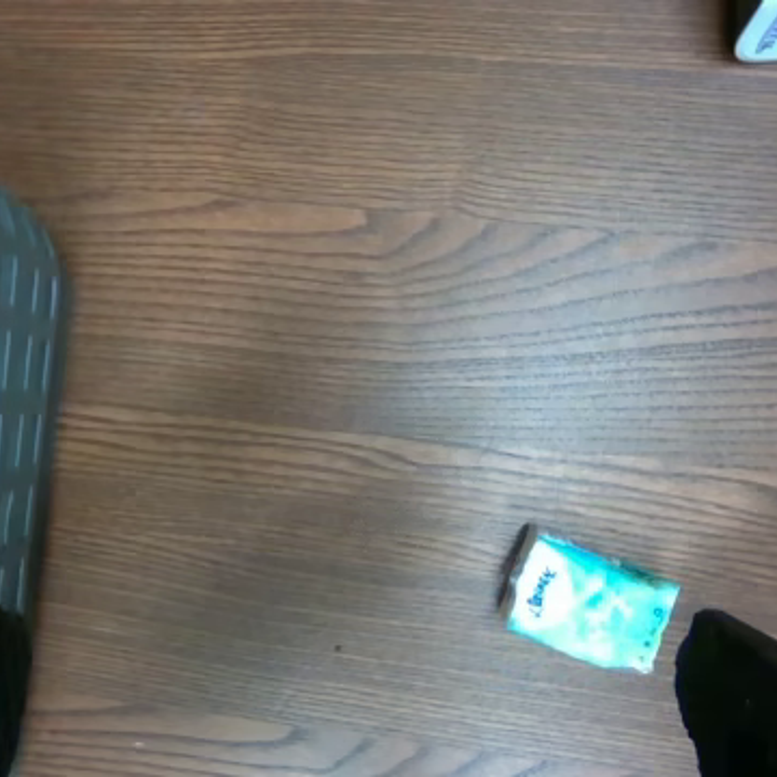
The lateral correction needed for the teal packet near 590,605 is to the right.
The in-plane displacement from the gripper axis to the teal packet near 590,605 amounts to 12 centimeters to the right and 17 centimeters down.
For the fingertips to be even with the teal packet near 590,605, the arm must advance 19 centimeters.
